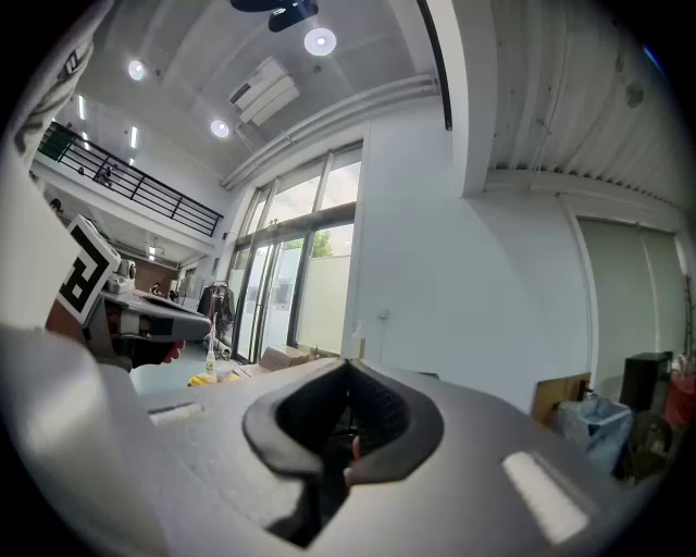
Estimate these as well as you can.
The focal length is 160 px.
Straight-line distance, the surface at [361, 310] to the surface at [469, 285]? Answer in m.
0.94m
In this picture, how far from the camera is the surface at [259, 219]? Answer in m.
3.31m
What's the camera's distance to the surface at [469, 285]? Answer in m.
1.13m
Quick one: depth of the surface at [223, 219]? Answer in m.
4.09m
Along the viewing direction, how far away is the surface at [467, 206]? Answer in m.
1.27m
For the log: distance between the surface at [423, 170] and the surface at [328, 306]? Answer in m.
1.97m
